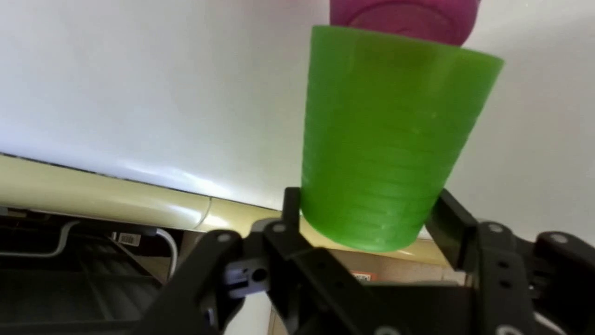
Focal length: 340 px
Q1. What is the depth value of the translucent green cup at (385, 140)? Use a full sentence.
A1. The camera is separated from the translucent green cup at (385, 140) by 9.9 centimeters.

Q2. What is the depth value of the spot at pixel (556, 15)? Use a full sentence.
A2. The camera is separated from the spot at pixel (556, 15) by 20.3 centimeters.

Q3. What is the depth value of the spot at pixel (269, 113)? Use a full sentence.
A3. The camera is separated from the spot at pixel (269, 113) by 20.3 centimeters.

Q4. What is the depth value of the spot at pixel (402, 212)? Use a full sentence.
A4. The camera is separated from the spot at pixel (402, 212) by 11.5 centimeters.

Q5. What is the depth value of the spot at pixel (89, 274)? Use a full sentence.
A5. The camera is separated from the spot at pixel (89, 274) by 21.8 centimeters.

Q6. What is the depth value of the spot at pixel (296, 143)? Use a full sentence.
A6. The camera is separated from the spot at pixel (296, 143) by 21.8 centimeters.

